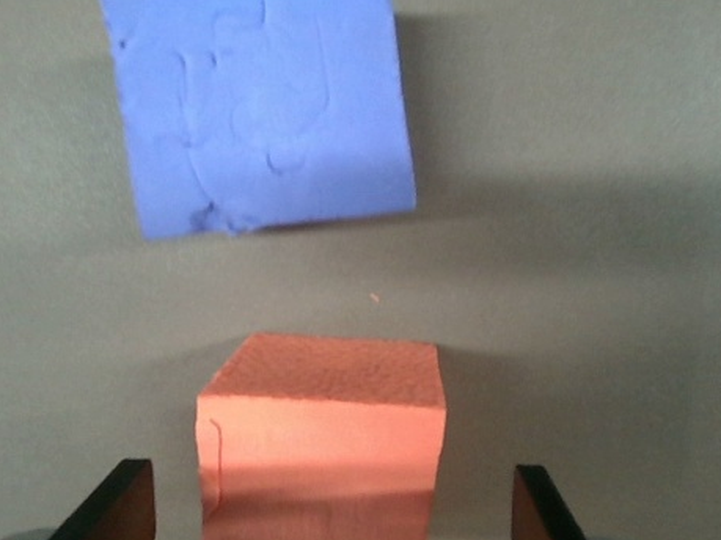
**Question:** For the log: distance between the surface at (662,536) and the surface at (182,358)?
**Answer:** 17.1cm

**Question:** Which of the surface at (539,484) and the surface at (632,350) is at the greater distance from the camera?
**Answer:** the surface at (632,350)

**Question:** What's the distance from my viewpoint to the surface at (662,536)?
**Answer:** 20.2cm

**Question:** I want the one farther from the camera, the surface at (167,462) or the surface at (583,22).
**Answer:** the surface at (167,462)

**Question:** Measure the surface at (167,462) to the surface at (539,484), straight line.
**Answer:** 12.8cm

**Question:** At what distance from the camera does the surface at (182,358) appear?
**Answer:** 20.2cm

